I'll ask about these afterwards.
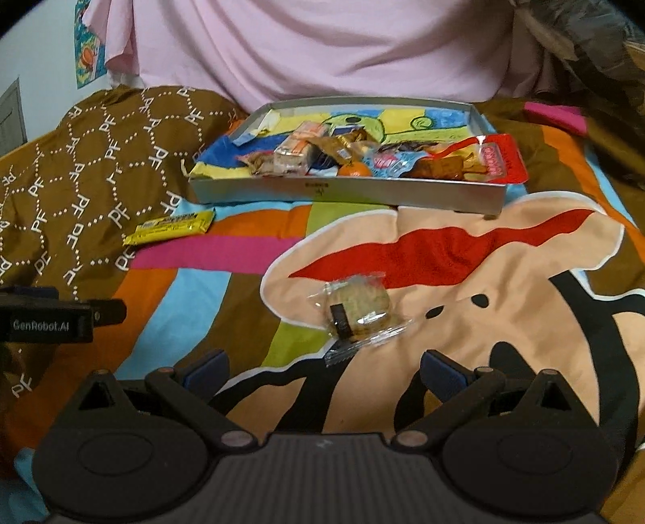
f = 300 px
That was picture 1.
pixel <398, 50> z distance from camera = 388 millimeters
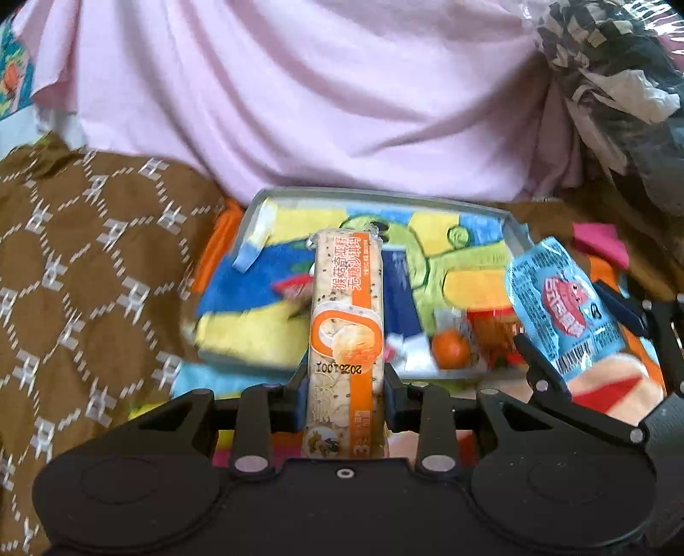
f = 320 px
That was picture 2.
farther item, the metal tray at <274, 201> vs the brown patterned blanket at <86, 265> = The metal tray
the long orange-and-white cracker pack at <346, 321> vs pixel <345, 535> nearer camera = Pixel <345, 535>
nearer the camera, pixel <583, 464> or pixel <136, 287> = Pixel <583, 464>
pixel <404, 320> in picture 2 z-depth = 286 millimeters
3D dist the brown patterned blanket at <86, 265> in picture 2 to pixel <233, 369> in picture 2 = 171 millimeters
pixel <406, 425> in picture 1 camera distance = 147 millimeters
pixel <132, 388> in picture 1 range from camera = 73 millimeters
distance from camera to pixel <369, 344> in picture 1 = 198 millimeters
